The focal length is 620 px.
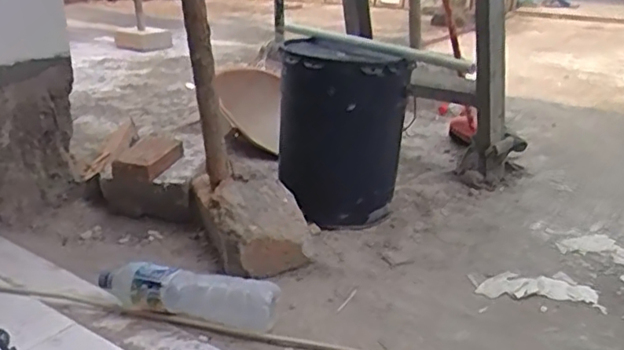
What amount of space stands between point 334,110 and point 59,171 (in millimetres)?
678

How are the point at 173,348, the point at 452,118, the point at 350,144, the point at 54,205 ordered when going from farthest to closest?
the point at 452,118
the point at 54,205
the point at 350,144
the point at 173,348

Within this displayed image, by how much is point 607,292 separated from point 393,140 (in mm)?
541

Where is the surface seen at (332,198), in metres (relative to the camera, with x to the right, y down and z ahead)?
(0.046, 0.053, 1.351)

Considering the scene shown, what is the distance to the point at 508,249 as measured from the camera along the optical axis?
139.4cm

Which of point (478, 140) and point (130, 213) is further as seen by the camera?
point (478, 140)

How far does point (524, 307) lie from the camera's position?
42.75 inches

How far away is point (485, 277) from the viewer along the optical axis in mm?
1175

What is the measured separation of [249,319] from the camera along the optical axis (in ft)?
3.27

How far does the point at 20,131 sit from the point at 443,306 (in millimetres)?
976

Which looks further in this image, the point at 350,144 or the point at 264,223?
the point at 350,144

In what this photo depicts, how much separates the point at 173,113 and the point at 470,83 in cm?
110.3

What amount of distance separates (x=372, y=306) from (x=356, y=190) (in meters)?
0.30

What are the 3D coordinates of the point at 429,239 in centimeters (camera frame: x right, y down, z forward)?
(25.6, 14.1, 134.1)

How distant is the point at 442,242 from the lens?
1.33 meters

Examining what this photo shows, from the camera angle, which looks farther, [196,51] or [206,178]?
[206,178]

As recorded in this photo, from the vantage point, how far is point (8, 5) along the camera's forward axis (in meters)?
1.31

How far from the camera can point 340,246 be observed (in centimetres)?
127.7

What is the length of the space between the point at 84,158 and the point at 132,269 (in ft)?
2.79

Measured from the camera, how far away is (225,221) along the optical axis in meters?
1.16

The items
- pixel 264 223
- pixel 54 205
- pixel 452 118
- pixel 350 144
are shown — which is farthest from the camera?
pixel 452 118

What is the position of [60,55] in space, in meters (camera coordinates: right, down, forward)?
(-0.570, -0.272, 1.397)

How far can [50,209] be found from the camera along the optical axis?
1.41 meters
